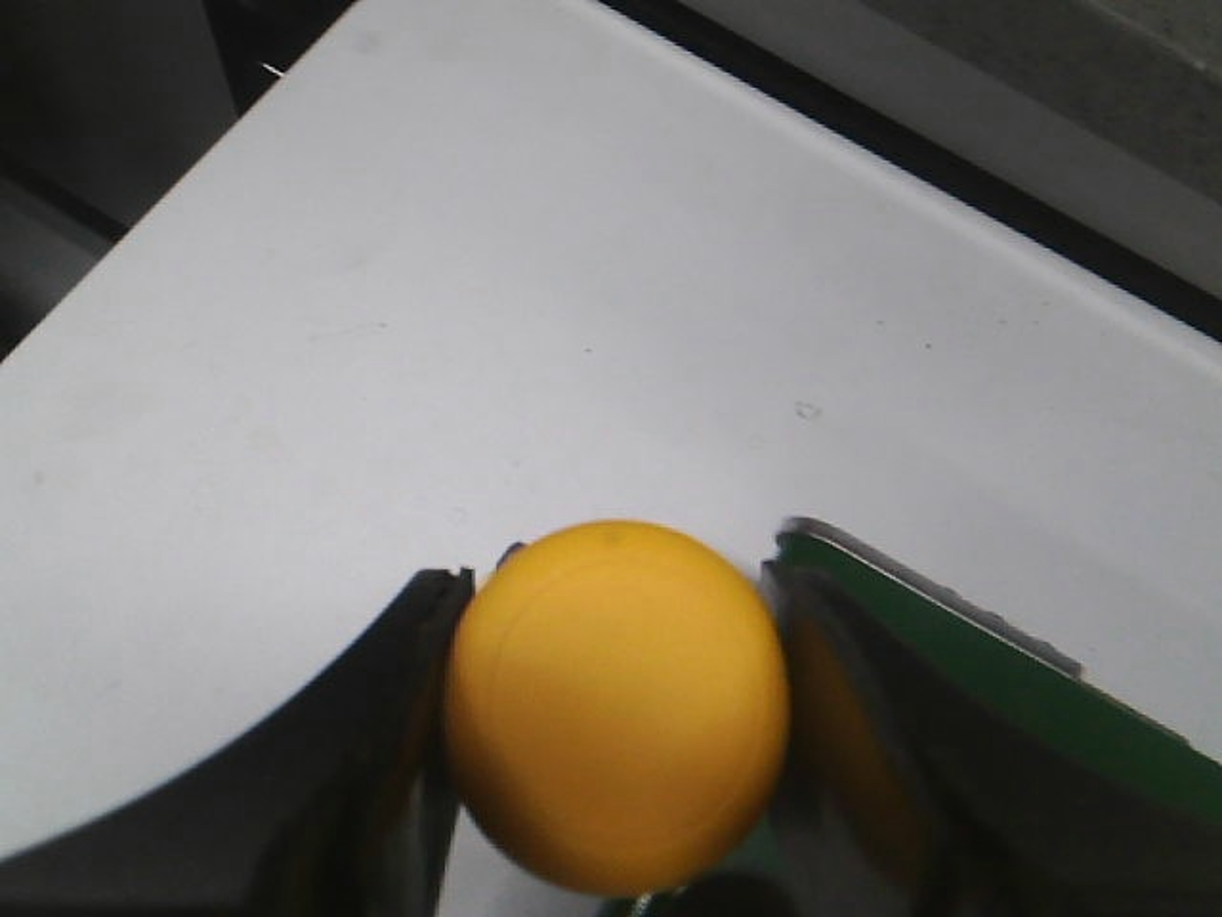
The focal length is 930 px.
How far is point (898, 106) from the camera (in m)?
0.362
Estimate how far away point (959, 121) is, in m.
0.352
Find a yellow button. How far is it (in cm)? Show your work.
Location: (617, 696)
Edges: (445, 708), (787, 708)
Size in the image = 787 - 445 = 342 px
Actual size ~ 3.8 cm
Distance = focal length * actual size / size in the image = 930 * 3.8 / 342 = 10.3 cm
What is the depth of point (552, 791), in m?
0.096
